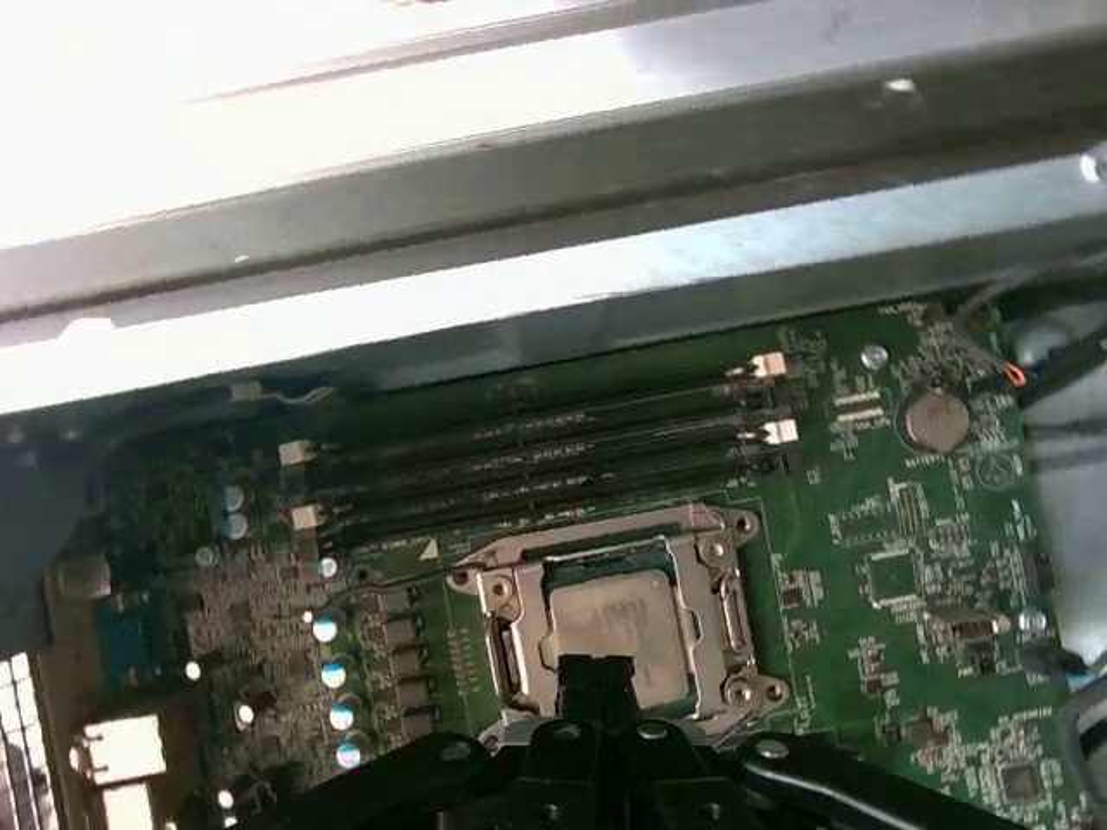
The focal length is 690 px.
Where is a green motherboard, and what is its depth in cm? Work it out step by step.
Location: (313, 569)
Opposite edges: (104, 526), (1048, 568)
Span in pixels = √((1048 − 104)² + (568 − 526)²) = 945 px
Real span ≈ 30.1 cm
Distance = focal length × real span ÷ span in pixels = 690 × 30.1 ÷ 945 = 22.0 cm
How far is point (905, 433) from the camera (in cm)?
22.0
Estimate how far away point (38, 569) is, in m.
0.17
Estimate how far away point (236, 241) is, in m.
0.07
